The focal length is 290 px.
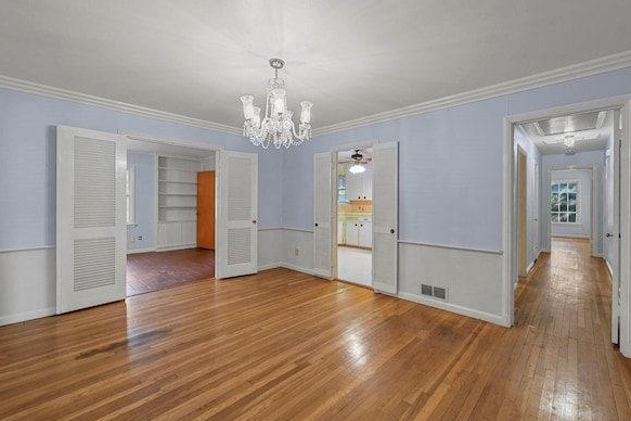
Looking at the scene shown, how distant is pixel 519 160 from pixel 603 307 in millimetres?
2233

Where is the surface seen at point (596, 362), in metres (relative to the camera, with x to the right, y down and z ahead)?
(2.28, 1.23, 2.30)

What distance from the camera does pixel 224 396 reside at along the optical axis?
1.94 m

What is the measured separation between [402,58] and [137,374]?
10.7 ft

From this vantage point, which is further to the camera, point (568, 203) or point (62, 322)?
point (568, 203)

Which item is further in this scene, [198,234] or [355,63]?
[198,234]

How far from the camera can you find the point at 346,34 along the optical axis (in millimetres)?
2077

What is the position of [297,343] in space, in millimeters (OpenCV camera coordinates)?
(-157, 1198, 2640)

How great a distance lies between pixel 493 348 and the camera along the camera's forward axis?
253cm

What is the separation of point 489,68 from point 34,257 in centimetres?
507

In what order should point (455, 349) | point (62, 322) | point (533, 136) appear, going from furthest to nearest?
point (533, 136) → point (62, 322) → point (455, 349)

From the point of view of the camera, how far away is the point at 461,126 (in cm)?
330

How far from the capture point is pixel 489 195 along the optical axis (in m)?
3.12

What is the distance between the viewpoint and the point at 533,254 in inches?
234

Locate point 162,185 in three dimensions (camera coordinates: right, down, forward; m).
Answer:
(-4.06, -0.69, 7.73)

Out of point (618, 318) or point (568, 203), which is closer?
point (618, 318)

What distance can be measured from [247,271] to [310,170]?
2.07m

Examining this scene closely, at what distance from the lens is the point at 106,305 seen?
360 centimetres

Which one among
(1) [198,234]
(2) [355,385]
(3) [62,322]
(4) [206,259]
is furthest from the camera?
(1) [198,234]

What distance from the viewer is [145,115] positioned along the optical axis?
13.0 ft

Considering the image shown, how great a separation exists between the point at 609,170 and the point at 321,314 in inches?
256

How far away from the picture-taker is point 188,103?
370cm

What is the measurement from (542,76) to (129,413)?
4.25m
